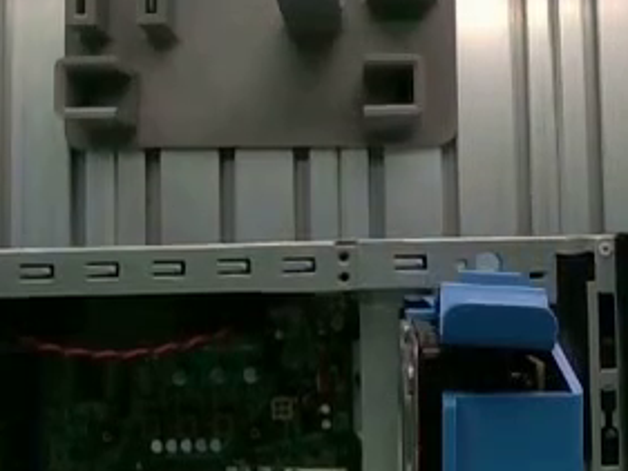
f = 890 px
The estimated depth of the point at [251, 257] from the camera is 303 mm.
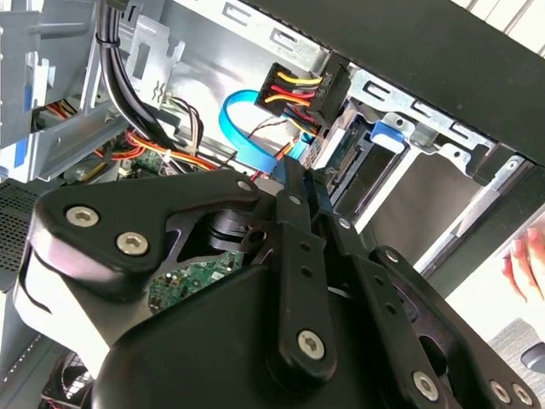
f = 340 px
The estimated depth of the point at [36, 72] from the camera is 154 mm.
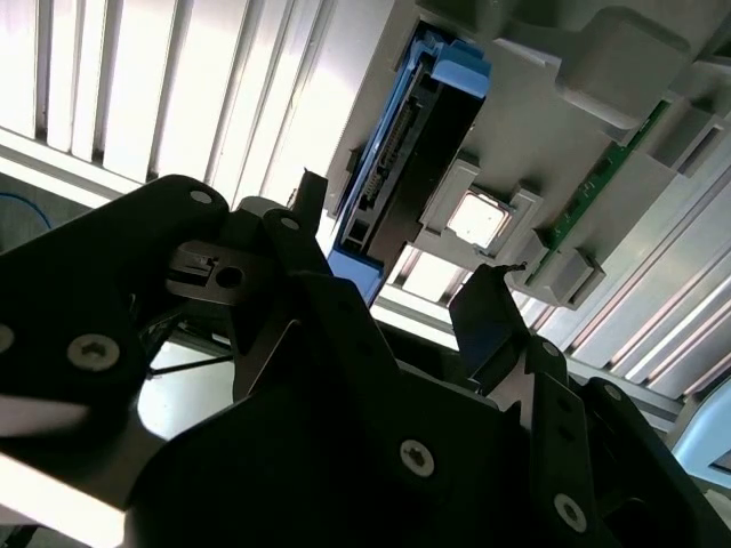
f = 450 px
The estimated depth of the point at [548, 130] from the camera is 279 mm.
